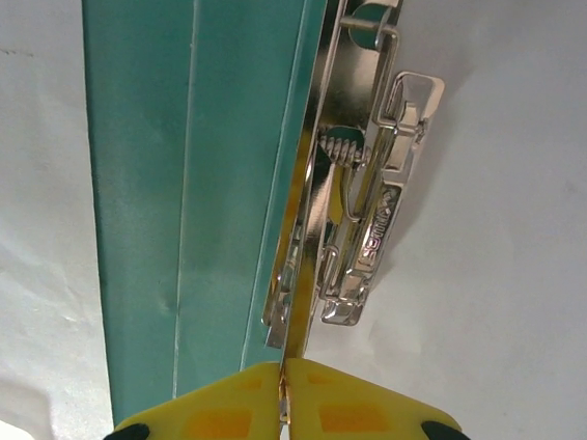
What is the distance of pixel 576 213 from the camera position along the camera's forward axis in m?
0.106

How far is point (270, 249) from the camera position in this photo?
0.336 feet

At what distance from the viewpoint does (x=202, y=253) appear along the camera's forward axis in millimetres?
102

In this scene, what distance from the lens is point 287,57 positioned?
3.16 inches

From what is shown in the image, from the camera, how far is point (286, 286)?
9.8 cm

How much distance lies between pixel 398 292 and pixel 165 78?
81 mm

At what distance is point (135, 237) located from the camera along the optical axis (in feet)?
0.319

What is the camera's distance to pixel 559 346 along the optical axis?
0.431 feet

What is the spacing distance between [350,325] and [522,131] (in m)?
0.066

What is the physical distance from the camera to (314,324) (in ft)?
0.385

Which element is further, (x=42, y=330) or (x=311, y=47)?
(x=42, y=330)

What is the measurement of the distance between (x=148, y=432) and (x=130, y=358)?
0.064 metres

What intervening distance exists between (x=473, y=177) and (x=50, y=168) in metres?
0.097

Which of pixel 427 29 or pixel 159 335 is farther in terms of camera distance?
pixel 159 335

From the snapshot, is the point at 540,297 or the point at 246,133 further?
the point at 540,297

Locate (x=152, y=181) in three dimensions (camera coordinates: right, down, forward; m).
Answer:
(-0.032, -0.009, 0.091)

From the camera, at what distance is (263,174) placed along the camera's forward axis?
9.2 cm

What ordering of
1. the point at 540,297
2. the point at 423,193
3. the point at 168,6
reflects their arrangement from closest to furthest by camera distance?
the point at 168,6
the point at 423,193
the point at 540,297

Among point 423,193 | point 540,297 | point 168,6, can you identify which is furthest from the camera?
point 540,297

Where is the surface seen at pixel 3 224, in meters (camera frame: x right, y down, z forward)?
(-0.068, 0.001, 0.093)

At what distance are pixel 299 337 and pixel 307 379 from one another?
19 mm

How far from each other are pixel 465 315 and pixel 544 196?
4.1cm

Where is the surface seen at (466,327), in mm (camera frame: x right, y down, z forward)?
(52, 33, 123)
